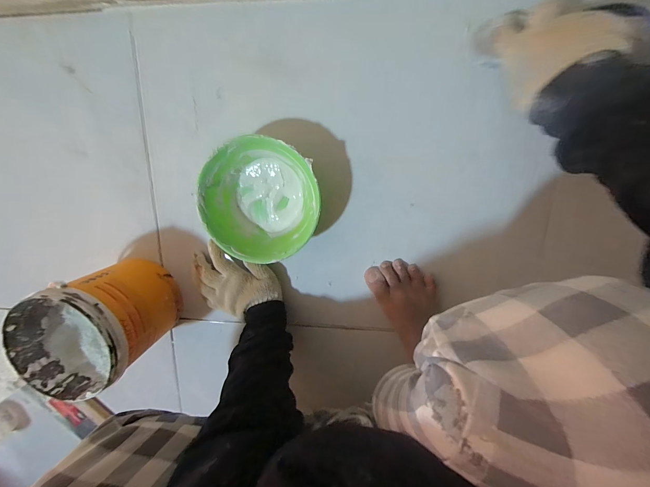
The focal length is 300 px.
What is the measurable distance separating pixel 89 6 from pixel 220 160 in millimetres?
293

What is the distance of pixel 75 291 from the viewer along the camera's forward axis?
38.0cm

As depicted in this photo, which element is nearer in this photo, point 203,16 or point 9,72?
point 203,16

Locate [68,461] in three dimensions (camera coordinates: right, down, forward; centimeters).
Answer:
(-25.9, 22.0, 29.4)

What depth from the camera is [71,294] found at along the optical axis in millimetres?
372

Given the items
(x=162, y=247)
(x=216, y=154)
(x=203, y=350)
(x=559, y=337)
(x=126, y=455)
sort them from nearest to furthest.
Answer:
1. (x=559, y=337)
2. (x=126, y=455)
3. (x=216, y=154)
4. (x=162, y=247)
5. (x=203, y=350)

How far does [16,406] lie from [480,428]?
909 millimetres

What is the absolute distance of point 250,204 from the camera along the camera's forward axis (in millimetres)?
464

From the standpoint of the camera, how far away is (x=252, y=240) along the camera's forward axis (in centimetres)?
44.5

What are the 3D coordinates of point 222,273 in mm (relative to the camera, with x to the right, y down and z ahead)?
(-164, 47, 465)

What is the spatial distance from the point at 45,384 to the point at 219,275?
26.8 centimetres

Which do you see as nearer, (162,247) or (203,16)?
(203,16)

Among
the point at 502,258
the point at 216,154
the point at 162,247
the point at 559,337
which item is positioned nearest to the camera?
the point at 559,337

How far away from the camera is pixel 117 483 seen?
0.939 ft

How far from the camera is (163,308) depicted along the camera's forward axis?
0.478 metres

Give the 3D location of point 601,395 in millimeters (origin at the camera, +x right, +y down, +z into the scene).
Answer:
(106, 58, 116)

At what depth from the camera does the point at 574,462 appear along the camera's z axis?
0.120m

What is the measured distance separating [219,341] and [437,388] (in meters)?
0.532

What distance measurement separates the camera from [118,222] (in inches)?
51.74

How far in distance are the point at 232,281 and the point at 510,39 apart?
466 mm

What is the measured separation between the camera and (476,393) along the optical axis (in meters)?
0.157

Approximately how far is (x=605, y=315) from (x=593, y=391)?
3.7 centimetres

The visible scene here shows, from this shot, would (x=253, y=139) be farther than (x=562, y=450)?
Yes
